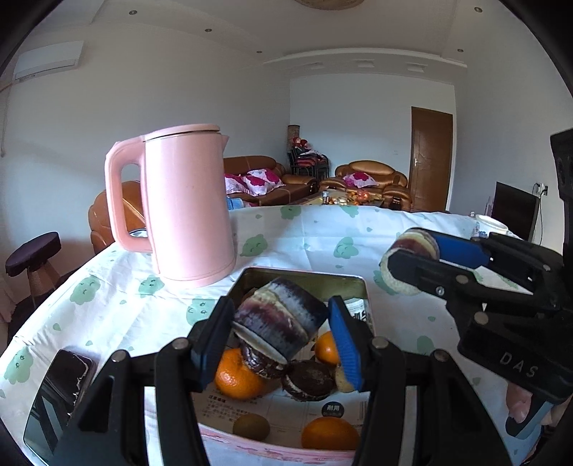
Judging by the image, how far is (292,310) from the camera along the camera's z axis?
98 mm

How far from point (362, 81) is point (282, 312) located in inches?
191.34

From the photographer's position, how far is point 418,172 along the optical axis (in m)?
3.449

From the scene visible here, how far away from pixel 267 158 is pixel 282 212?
11.095ft

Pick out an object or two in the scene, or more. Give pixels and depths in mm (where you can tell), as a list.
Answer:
- phone [57,391]
- pink fruit tray [304,283]
- white patterned cloth [315,237]: 430 mm
- kiwi [251,427]: 113 mm
- pink kettle [186,204]: 267 mm

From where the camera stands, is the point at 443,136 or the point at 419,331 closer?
the point at 419,331

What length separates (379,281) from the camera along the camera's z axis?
1.031 feet

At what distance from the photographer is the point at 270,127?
12.321ft

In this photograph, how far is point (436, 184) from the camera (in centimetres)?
334.7

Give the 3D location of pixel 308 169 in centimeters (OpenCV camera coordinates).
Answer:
(53.5, -143.5, 397.5)

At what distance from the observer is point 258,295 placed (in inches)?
4.25

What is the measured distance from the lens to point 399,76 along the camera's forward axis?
112.02 inches

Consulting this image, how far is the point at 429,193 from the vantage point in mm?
3472

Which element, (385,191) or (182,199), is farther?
(385,191)

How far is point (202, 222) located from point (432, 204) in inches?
178.95

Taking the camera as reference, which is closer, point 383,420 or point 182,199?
point 383,420

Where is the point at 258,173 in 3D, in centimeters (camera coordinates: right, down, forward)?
(-31.8, -102.1, 299.0)

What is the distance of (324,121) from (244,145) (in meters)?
1.884
